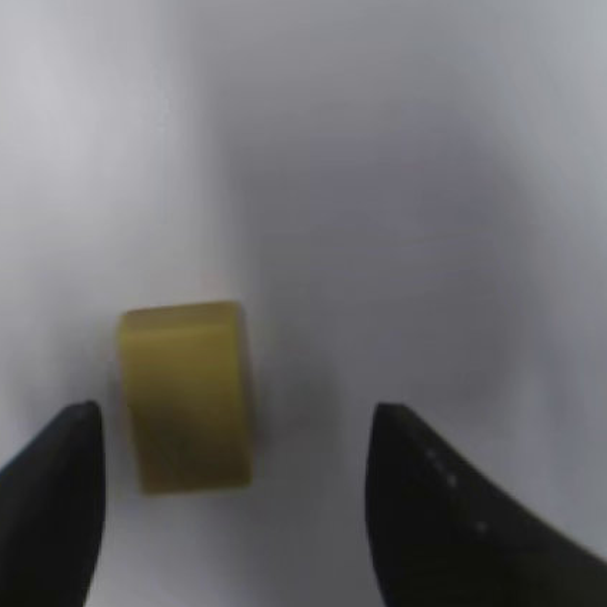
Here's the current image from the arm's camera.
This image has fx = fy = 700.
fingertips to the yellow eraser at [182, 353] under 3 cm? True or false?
true
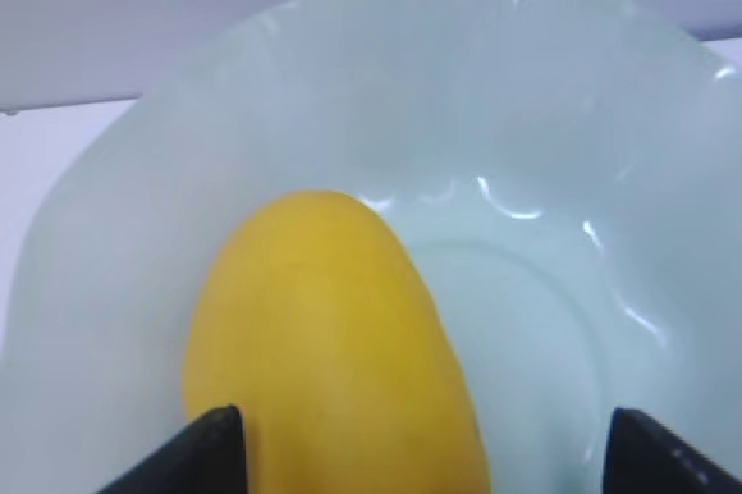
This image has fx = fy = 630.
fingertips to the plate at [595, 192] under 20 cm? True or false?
true
